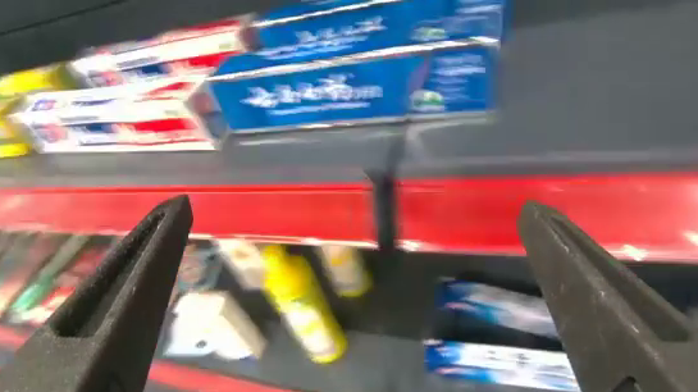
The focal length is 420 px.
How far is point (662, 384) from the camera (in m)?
0.072
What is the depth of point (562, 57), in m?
0.260
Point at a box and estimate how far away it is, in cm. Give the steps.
Location: (149, 115)
Opposite edges: (117, 88), (120, 151)
Apparent size = √((120 − 117)² + (151 − 88)²) = 63 px
True size ≈ 4.9 cm
Distance = focal length × true size / apparent size = 420 × 4.9 / 63 = 32.7 cm
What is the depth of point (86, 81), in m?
0.438
